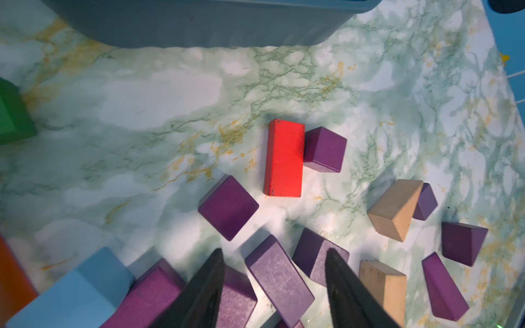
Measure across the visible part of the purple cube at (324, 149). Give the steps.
Physical size ~ 3.4 cm
Opposite edges: (304, 145), (344, 154)
Apparent size = sqrt((344 - 304)**2 + (154 - 145)**2) = 41 px
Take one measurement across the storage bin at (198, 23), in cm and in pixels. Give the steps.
Physical size ~ 18.6 cm
Opposite edges: (69, 24), (343, 24)
Apparent size = 343 - 69 = 274 px
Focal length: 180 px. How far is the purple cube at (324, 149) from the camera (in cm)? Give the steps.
Distance = focal length * physical size / apparent size = 180 * 3.4 / 41 = 14.9 cm
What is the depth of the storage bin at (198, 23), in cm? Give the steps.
Distance = focal length * physical size / apparent size = 180 * 18.6 / 274 = 12.2 cm
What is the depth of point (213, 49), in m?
0.155
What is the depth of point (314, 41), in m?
0.176
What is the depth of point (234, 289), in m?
0.120
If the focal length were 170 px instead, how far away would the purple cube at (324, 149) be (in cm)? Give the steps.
Distance = focal length * physical size / apparent size = 170 * 3.4 / 41 = 14.1 cm
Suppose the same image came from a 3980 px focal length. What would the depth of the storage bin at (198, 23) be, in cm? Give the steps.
Distance = focal length * physical size / apparent size = 3980 * 18.6 / 274 = 270.2 cm
